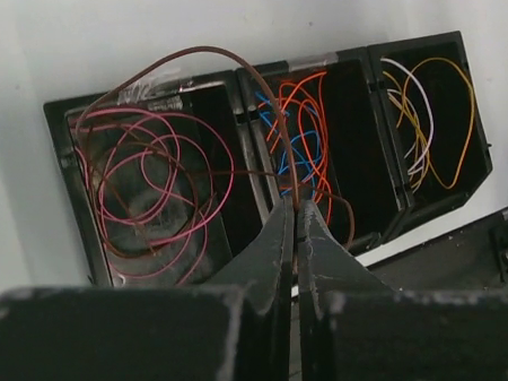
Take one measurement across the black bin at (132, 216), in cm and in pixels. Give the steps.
Actual span ≈ 11.6 cm
Edge pixels: (72, 204), (254, 161)
Span in pixels = sqrt((254 - 72)^2 + (204 - 161)^2) = 187 px
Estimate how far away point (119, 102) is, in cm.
26.7
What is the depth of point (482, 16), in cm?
56.0
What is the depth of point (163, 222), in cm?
34.5
